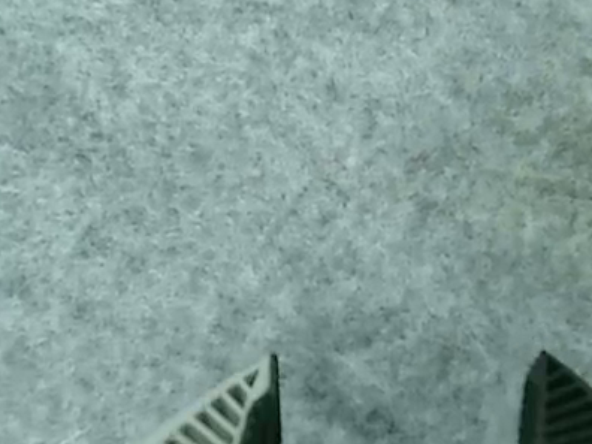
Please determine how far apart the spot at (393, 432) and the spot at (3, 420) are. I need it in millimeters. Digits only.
83

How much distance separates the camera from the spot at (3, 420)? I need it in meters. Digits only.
0.145

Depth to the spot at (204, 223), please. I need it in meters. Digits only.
0.154

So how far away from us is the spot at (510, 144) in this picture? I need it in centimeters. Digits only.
16.1

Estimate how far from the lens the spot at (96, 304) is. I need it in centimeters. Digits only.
15.0

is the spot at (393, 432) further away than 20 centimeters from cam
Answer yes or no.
No

